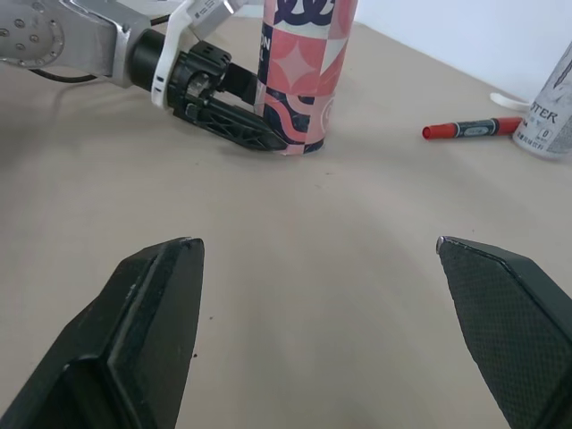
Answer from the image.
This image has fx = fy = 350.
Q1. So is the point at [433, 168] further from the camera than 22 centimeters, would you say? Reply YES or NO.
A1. YES

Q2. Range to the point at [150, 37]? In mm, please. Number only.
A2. 272

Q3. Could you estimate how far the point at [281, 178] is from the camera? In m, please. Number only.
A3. 0.272

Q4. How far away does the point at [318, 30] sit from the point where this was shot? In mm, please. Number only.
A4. 229

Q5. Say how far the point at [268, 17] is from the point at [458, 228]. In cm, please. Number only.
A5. 20.6

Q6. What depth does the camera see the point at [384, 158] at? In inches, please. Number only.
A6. 12.8

